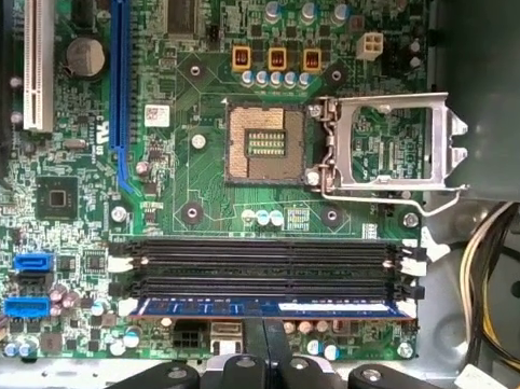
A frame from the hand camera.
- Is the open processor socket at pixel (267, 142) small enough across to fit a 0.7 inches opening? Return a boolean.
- false
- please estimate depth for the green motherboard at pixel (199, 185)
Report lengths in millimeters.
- 229 millimeters
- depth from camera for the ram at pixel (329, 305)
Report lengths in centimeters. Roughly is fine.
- 22 centimeters
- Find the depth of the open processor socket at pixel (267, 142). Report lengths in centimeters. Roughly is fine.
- 23 centimeters
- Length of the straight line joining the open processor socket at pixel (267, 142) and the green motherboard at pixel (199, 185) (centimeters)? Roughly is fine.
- 4 centimeters
